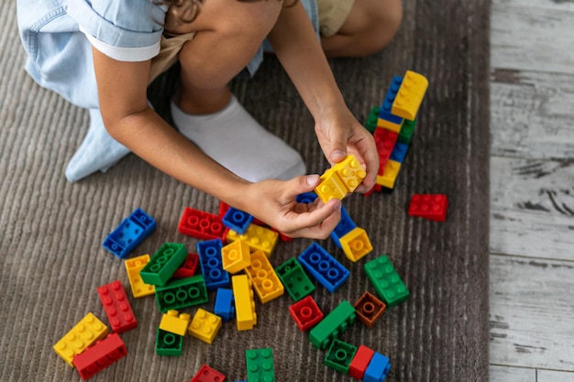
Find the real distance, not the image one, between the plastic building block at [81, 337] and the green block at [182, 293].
5.0 inches

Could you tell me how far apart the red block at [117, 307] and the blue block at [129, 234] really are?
3.7 inches

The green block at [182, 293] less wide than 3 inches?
yes

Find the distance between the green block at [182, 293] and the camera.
46.4 inches

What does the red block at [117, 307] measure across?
1.1 inches

